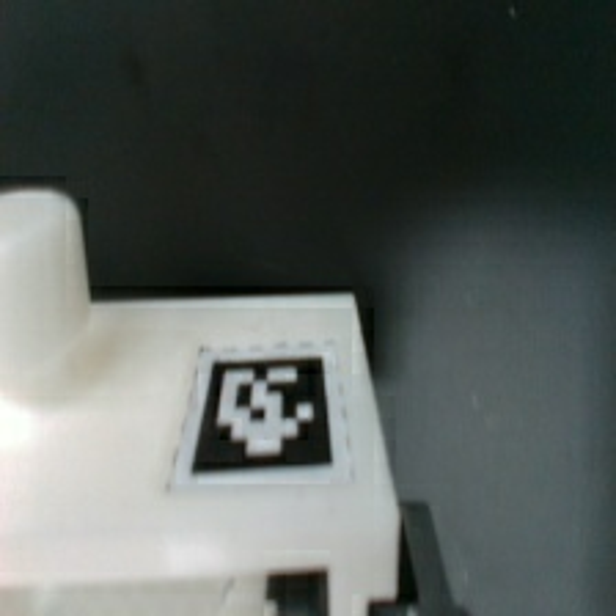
1. Can you tell how far the spot at pixel (x=449, y=504) is from the camera (metres)?
0.106 metres
2. Can you tell how far the spot at pixel (x=375, y=28) is from the camera (metres)?
0.084 metres
3. Can you tell how far the spot at pixel (x=50, y=114) is from the camera (metres)?
0.094 metres
4. Can you tell how far the spot at pixel (x=254, y=290) is from the camera (metres)?
0.099 metres
5. Can you tell how far the spot at pixel (x=565, y=482) is from the camera (metres)?
0.102 metres
6. Can you tell how far the spot at pixel (x=94, y=240) is from the camera (metres)?
0.100 metres
